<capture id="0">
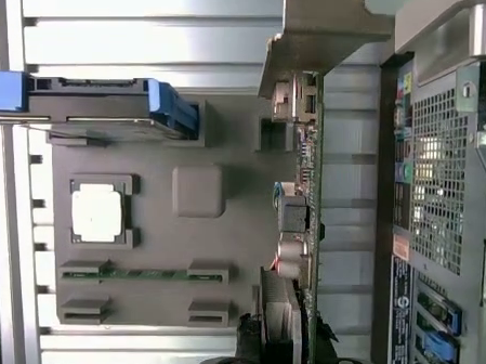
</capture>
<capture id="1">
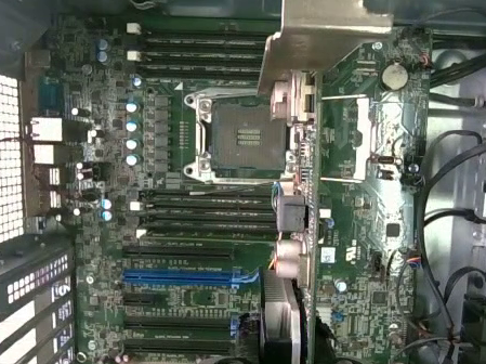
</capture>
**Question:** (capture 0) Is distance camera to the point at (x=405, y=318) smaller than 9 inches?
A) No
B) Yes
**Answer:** A

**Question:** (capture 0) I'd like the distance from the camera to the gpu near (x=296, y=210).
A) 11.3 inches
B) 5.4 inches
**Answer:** B

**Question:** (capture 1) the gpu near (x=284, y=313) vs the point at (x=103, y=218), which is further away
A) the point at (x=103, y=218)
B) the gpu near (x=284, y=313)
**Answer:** A

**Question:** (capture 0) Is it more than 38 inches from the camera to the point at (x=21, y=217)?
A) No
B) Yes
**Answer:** A

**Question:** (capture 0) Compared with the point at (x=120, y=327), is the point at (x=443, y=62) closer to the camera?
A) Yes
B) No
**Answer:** A

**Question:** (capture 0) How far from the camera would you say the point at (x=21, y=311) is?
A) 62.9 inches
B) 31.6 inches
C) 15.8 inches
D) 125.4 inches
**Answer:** C

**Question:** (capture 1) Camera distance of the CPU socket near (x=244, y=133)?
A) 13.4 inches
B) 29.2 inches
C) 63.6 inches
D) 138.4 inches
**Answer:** A

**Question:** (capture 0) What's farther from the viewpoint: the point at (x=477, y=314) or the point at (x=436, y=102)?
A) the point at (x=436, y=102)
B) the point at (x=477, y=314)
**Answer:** A

